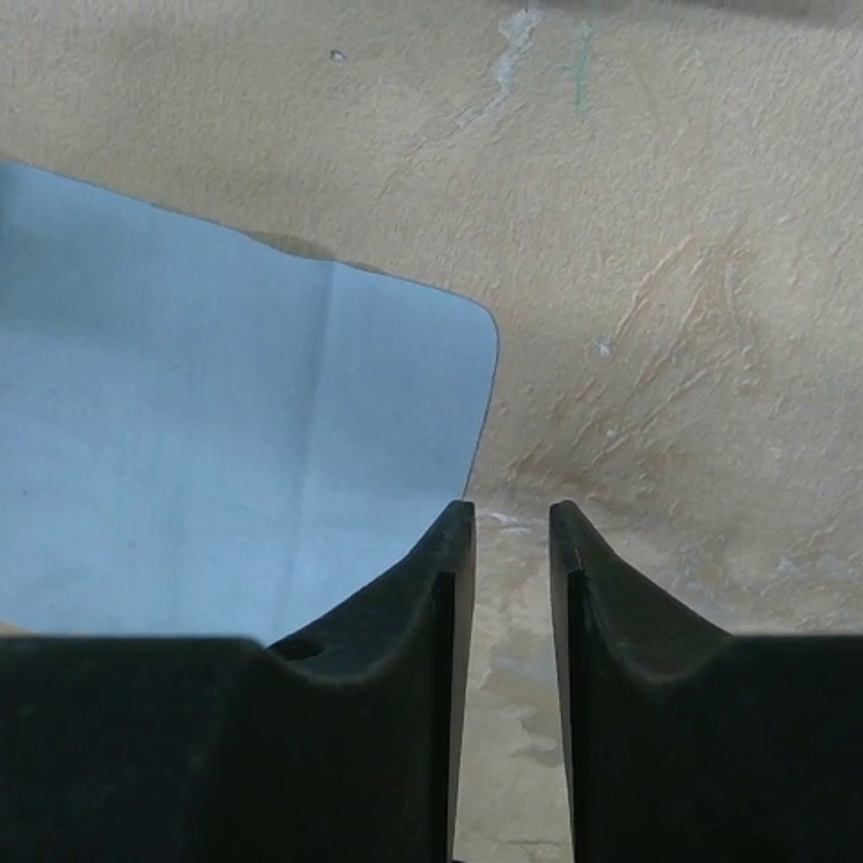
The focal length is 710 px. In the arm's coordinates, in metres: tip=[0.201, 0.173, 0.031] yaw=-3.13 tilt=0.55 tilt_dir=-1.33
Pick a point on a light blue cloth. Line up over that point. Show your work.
Light blue cloth: pixel (207, 427)
Going straight down, the gripper lands at: (525, 475)
Offset right in the image ≈ -0.080 m
Offset up in the image ≈ 0.010 m
Image right, in the arm's axes = (cos(yaw), sin(yaw)) = (cos(-3.13), sin(-3.13)) = (-1.000, -0.012)
Image up, in the arm's axes = (-sin(yaw), cos(yaw)) = (0.012, -1.000)
Move = offset right * image right + offset up * image up = -0.080 * (-1.000, -0.012) + 0.010 * (0.012, -1.000) = (0.080, -0.009) m
New position = tip + move = (0.201, 0.173) + (0.080, -0.009) = (0.281, 0.164) m
Length of the move = sqrt(0.080^2 + (-0.009)^2) = 0.081 m
Lined up to begin with (within 0.02 m)? 0.081 >= 0.02, so no
